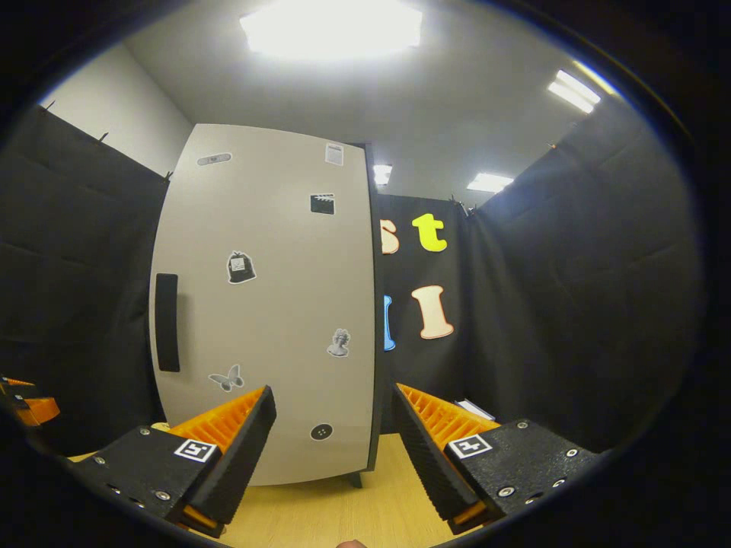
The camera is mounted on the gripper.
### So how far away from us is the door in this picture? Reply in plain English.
About 33.0 centimeters from the camera.

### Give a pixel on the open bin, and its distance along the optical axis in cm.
I'd need a view that shows the open bin, and this one doesn't.

